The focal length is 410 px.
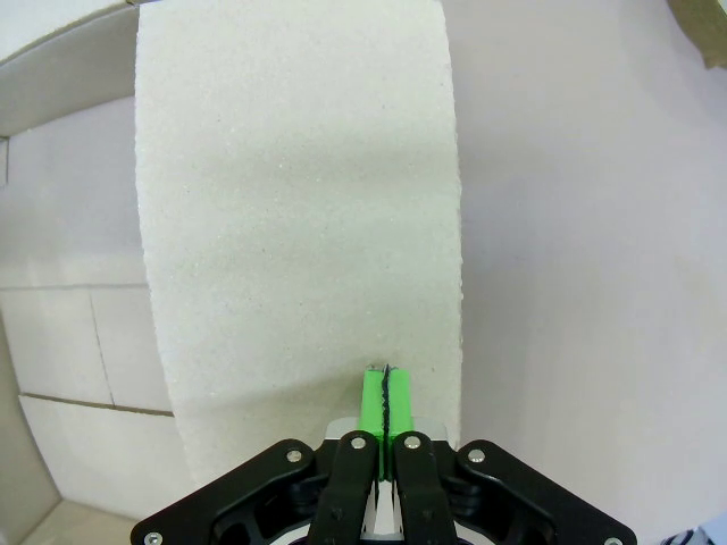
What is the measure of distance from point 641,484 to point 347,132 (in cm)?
35.0

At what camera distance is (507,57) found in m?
0.208

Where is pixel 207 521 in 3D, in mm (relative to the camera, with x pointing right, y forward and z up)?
(-33, 73, -51)

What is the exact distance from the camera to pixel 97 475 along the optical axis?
11.04 inches

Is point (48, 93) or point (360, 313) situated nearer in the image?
point (360, 313)

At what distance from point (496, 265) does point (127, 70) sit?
0.240 metres

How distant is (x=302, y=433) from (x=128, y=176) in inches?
7.81

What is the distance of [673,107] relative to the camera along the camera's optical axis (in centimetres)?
20.5

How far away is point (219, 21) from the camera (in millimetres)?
117

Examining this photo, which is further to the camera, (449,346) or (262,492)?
(449,346)

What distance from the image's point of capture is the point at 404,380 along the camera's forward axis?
0.127 meters

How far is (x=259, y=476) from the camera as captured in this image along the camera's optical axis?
0.088 m

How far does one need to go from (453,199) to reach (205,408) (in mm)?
119

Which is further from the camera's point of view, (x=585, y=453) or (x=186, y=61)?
(x=585, y=453)

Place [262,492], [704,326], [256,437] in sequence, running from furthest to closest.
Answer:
1. [704,326]
2. [256,437]
3. [262,492]

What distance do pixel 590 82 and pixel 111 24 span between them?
26.1 cm

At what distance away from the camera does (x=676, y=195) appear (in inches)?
8.54

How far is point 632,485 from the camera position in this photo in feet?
0.857

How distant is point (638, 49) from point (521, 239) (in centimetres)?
16.2

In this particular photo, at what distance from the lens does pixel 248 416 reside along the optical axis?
147mm

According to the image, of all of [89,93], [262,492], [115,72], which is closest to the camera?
[262,492]

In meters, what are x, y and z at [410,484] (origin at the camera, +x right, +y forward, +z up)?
(0.010, 0.083, -0.044)

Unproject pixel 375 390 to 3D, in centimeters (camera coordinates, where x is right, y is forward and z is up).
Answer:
(0.4, 12.5, -3.3)
